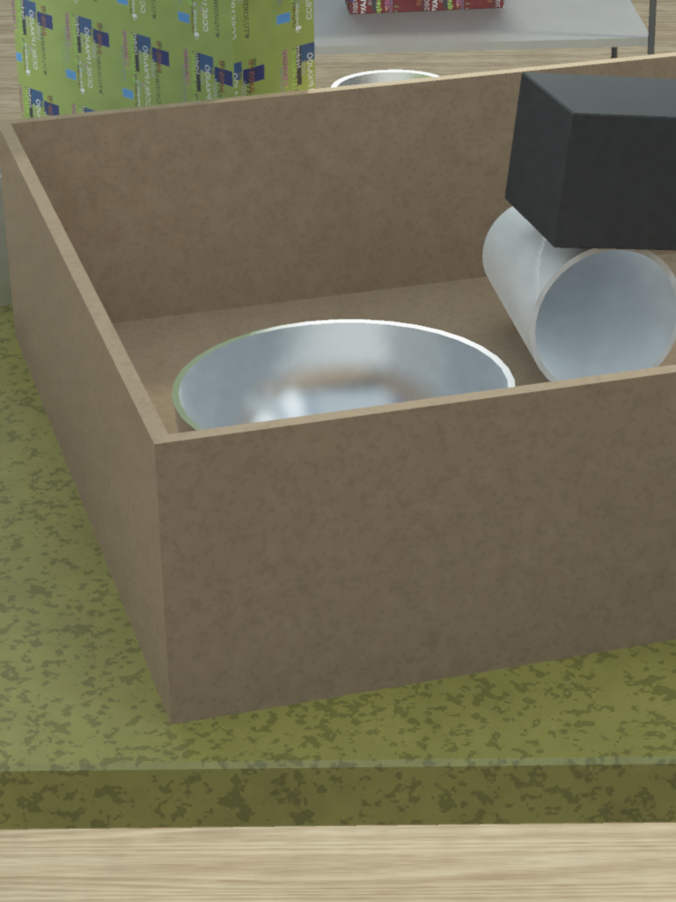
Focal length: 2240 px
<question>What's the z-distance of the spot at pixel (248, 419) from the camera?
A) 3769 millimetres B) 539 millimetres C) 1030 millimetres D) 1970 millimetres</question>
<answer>C</answer>
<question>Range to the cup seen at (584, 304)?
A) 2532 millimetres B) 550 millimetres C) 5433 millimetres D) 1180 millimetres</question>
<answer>D</answer>
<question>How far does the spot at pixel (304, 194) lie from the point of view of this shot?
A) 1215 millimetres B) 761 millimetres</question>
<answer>A</answer>
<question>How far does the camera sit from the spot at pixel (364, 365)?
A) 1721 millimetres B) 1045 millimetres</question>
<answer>B</answer>
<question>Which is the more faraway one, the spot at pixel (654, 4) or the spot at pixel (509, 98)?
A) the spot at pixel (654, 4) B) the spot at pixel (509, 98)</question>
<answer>A</answer>
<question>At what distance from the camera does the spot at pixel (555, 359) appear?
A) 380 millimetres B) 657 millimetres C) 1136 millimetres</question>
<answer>C</answer>
